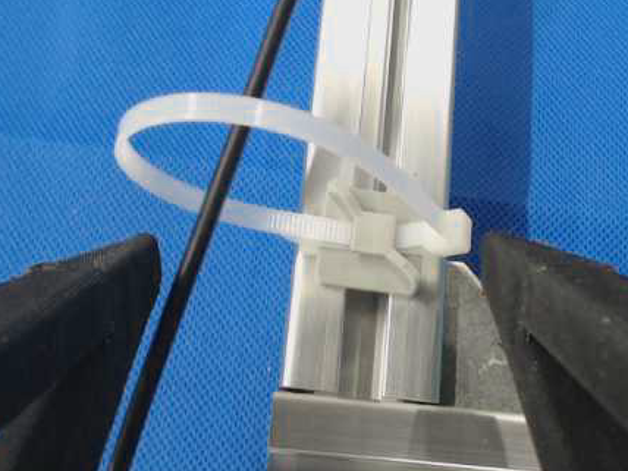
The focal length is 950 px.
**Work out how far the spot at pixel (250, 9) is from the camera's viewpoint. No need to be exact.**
23 cm.

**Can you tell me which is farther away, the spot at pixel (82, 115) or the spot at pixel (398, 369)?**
The spot at pixel (82, 115).

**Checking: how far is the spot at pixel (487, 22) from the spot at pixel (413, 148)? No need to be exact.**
6 cm.

